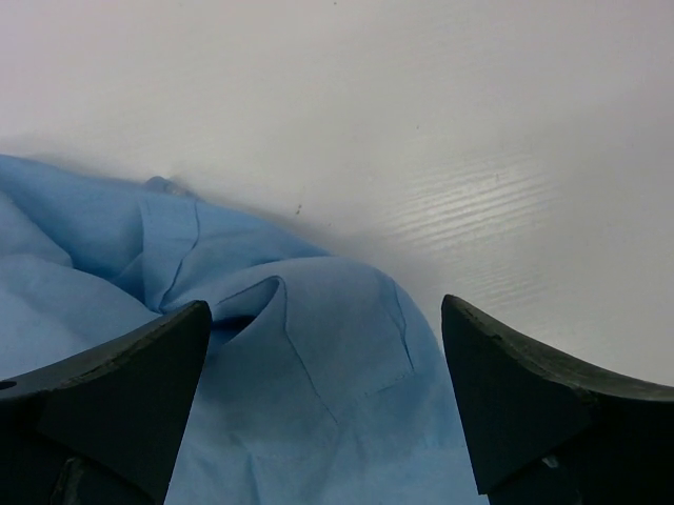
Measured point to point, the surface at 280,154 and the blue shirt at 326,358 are 11.6 cm apart.
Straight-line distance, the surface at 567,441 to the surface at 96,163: 25.5 cm.
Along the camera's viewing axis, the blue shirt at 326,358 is 17.7 cm out.
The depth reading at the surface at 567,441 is 6.7 cm.
